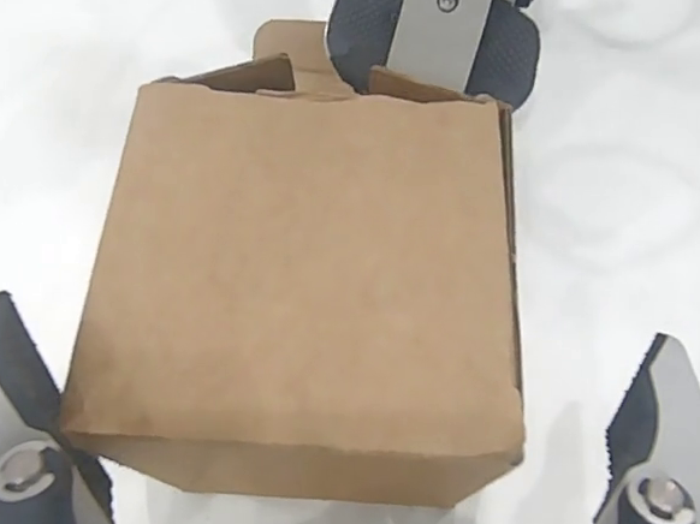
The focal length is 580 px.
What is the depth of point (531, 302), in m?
0.20
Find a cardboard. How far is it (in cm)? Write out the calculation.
Position in the image: (300, 313)
Edge pixels: (100, 247), (513, 274)
Apparent size = √((513 − 100)² + (274 − 247)²) = 414 px
True size ≈ 7.8 cm
Depth = focal length × true size ÷ apparent size = 580 × 7.8 ÷ 414 = 10.9 cm
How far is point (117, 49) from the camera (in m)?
0.24
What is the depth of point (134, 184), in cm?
11.6
